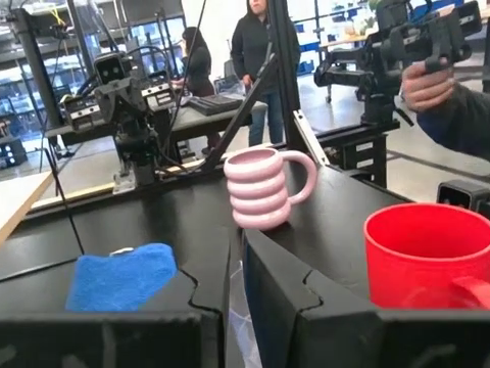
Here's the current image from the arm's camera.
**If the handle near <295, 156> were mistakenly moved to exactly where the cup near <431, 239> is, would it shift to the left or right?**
right

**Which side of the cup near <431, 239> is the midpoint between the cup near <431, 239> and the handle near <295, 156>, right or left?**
left

